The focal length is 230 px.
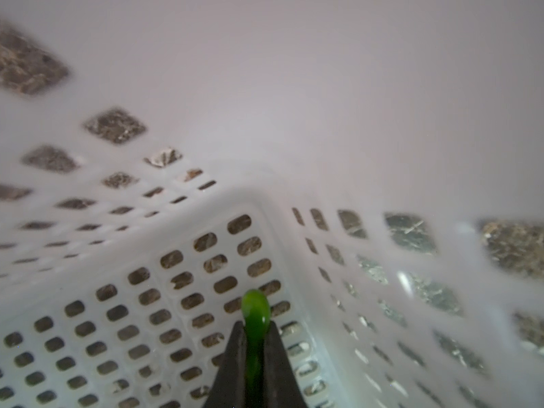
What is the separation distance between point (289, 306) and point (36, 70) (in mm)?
143

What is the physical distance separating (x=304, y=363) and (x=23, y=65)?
17.1 cm

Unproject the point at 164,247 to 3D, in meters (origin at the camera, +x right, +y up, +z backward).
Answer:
(-0.044, -0.016, -0.090)

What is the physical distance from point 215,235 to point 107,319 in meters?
0.06

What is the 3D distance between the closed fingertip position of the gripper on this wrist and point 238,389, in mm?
32

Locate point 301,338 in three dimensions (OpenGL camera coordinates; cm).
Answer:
(1.2, -5.3, -9.9)

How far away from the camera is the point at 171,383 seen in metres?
0.10

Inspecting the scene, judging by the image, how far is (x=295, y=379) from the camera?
6.5 centimetres

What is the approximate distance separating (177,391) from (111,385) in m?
0.03

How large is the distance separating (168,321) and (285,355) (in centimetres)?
5.2

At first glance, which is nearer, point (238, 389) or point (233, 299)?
point (238, 389)

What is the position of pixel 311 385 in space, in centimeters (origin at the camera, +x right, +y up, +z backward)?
(1.7, -7.5, -10.3)

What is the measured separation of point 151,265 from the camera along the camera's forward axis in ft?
0.30

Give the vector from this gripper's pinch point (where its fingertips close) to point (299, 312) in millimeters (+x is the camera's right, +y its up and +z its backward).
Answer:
(19, 8, -3)

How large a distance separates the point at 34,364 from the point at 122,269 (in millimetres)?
58

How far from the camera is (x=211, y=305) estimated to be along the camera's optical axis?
3.69 inches

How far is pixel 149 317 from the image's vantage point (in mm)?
93

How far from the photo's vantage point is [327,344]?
0.10 meters

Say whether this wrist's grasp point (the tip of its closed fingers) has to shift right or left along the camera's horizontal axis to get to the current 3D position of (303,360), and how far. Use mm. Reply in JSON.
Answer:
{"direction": "right", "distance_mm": 22}

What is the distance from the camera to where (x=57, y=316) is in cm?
8.9

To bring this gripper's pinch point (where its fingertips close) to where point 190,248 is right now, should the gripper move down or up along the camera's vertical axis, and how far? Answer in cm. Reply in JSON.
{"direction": "up", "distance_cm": 3.4}

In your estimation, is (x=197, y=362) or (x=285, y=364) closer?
(x=285, y=364)

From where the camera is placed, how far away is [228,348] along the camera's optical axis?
0.08m

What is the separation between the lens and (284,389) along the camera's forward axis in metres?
0.06
